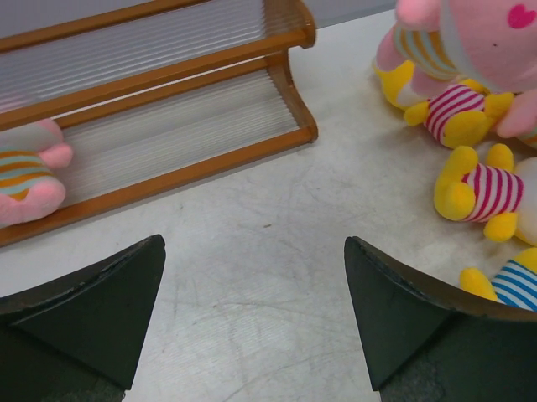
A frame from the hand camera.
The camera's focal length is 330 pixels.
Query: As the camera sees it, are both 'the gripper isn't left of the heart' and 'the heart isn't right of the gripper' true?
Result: No
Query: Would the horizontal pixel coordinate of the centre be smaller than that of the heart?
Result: Yes
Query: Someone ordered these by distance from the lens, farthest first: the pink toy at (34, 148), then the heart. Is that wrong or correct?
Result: Correct
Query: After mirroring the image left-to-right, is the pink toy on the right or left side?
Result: Right
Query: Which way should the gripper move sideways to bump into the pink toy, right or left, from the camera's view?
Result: Left
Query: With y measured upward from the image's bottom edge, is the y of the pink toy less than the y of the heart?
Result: Yes
